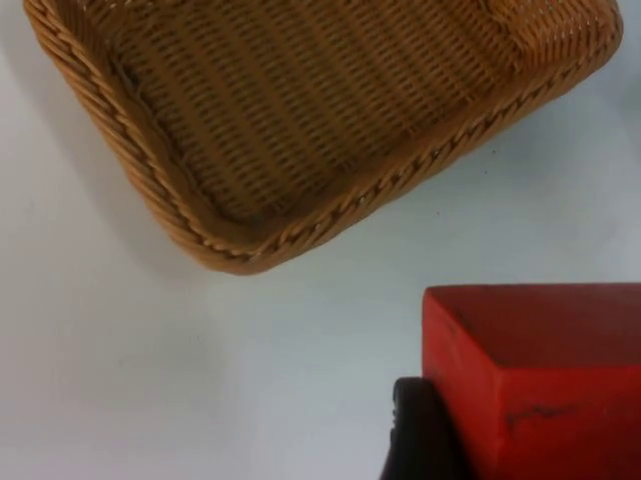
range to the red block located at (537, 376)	77 millimeters
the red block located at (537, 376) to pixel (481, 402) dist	10 millimeters
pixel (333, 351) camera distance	329 millimeters
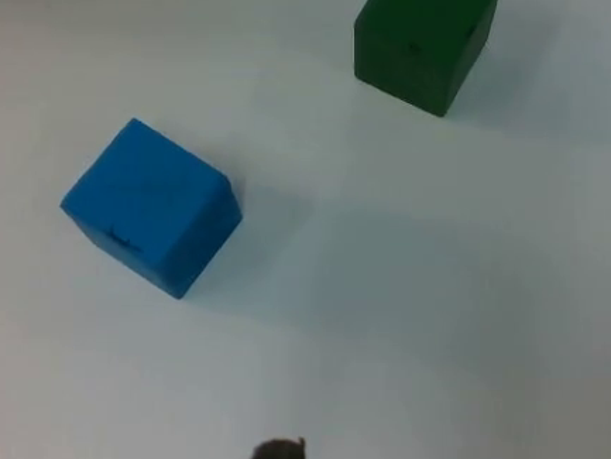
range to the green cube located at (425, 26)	368 millimeters
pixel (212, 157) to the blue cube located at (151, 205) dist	64 millimeters
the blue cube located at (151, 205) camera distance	349 millimeters
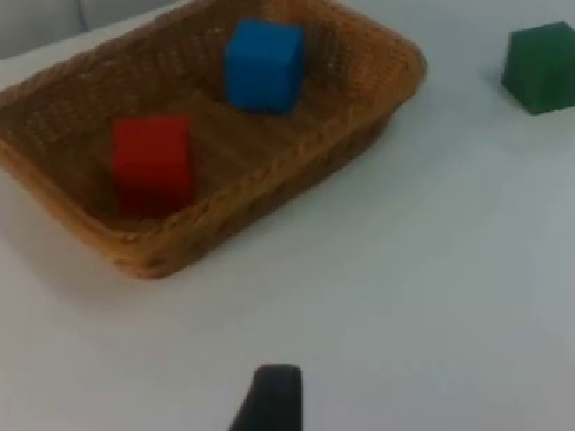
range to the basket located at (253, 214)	575 millimeters
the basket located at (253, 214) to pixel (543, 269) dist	193 millimeters
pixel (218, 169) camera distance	616 millimeters
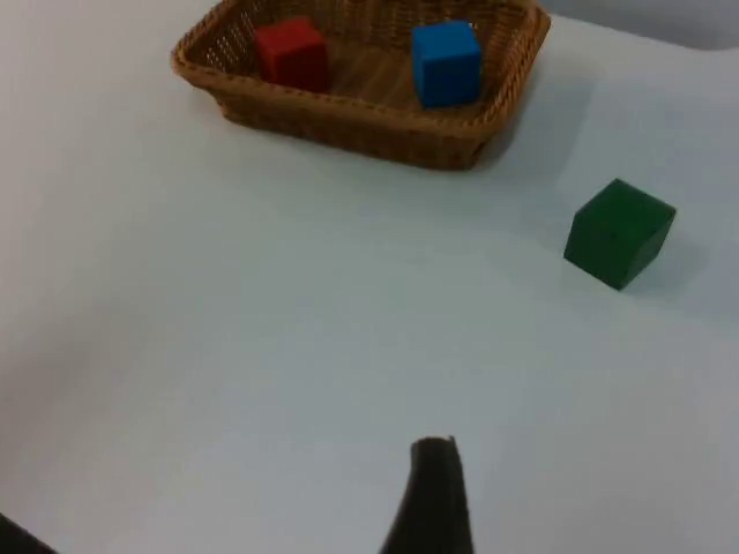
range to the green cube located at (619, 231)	467 millimeters
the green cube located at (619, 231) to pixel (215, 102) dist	384 millimeters
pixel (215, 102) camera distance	654 millimeters
